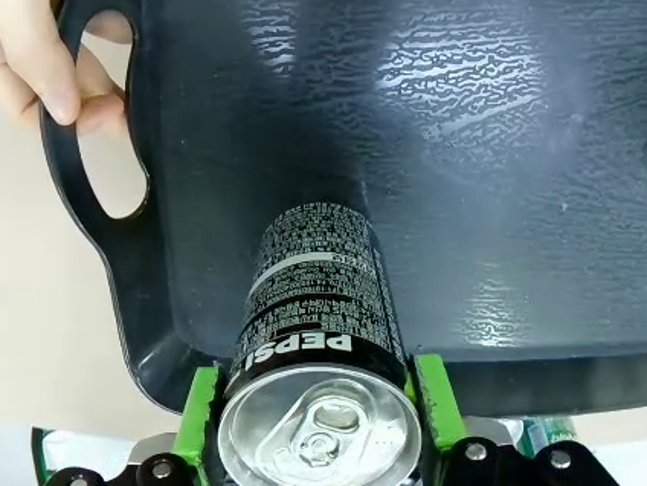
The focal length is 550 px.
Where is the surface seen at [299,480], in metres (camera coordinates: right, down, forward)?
(-0.005, 0.058, 0.127)

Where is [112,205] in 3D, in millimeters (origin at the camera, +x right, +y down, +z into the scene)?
(-174, -31, 434)

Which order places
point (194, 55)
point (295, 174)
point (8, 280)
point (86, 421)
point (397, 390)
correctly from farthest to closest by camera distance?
point (86, 421) > point (8, 280) > point (295, 174) > point (194, 55) > point (397, 390)

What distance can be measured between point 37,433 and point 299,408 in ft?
2.690

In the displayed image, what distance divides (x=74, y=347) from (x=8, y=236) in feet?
0.438

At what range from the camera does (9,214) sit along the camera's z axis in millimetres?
437

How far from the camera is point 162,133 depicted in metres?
0.258

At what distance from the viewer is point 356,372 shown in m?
0.121

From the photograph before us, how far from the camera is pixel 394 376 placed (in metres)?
0.126

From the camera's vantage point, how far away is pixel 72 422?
56.5 cm

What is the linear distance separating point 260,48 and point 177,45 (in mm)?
39

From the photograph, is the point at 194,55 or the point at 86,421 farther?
the point at 86,421

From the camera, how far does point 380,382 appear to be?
0.122m

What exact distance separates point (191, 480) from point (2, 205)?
1.398 ft

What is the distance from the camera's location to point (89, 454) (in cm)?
71.9

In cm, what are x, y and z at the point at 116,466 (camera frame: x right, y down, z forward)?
(-29.2, 32.4, 71.2)

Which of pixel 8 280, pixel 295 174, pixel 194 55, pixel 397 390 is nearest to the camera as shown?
pixel 397 390

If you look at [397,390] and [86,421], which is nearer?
[397,390]

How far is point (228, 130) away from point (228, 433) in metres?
0.169

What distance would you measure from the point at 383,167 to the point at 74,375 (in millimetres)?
425

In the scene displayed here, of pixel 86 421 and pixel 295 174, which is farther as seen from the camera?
pixel 86 421

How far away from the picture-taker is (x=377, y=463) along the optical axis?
0.418 ft

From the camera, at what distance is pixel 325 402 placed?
12.3 cm
